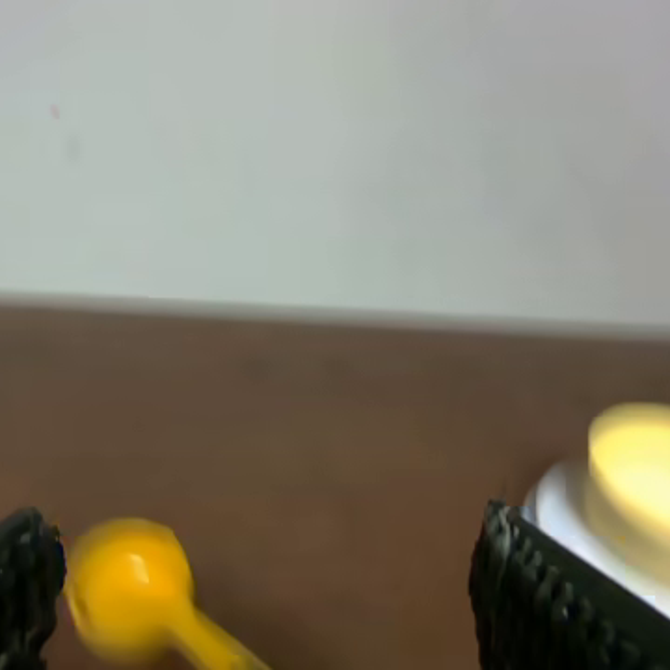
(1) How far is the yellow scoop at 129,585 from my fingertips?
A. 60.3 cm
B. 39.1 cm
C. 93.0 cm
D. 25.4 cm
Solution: D.
